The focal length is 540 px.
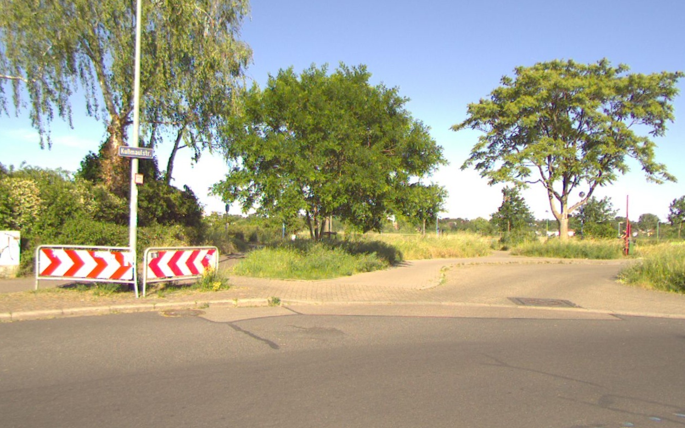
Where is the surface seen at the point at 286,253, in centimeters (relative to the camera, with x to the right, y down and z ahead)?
(-170, 113, 1616)

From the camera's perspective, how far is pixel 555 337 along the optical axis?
24.8 feet

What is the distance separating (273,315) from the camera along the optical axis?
8.43 m

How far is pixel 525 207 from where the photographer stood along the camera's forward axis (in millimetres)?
80623

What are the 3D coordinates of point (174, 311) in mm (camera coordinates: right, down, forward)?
(-2754, 1539, 8629)

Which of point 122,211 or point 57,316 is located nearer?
point 57,316

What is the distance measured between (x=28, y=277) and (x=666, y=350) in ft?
38.7

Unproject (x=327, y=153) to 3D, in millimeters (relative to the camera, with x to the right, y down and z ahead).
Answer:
(-552, -2100, 19631)

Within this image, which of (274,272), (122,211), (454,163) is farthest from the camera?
(454,163)

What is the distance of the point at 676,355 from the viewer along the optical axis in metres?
6.89

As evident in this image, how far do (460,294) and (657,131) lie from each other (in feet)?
90.7

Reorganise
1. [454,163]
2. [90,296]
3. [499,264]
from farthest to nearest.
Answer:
[454,163], [499,264], [90,296]

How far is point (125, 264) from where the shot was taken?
10.2 meters

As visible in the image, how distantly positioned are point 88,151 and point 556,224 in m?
28.5

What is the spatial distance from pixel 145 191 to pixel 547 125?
84.3ft

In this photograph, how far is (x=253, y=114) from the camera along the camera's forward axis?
17.2 m

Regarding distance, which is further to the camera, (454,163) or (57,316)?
(454,163)

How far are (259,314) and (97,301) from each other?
3363 mm

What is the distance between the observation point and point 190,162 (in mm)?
18066

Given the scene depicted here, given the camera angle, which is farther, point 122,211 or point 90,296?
point 122,211

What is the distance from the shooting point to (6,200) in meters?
12.6

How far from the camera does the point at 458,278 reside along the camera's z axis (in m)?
16.4

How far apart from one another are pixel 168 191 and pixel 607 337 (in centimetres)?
1788
